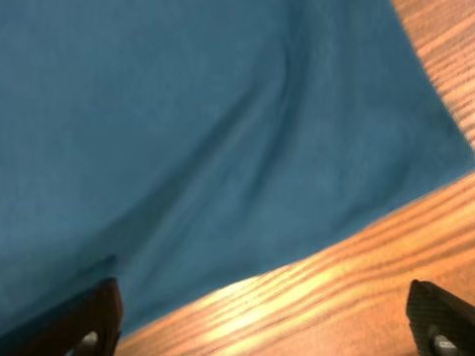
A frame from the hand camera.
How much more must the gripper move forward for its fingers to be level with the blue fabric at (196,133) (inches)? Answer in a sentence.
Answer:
The forward distance from the fingertips along the approach axis to the blue fabric at (196,133) is 5.3 inches.
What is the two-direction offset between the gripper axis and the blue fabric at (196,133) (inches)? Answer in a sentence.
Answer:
Lining up the fingers on the blue fabric at (196,133) means moving them 2.0 inches to the left and 0.3 inches up.
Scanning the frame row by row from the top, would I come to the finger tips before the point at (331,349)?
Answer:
Yes.
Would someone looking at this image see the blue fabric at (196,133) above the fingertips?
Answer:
Yes.
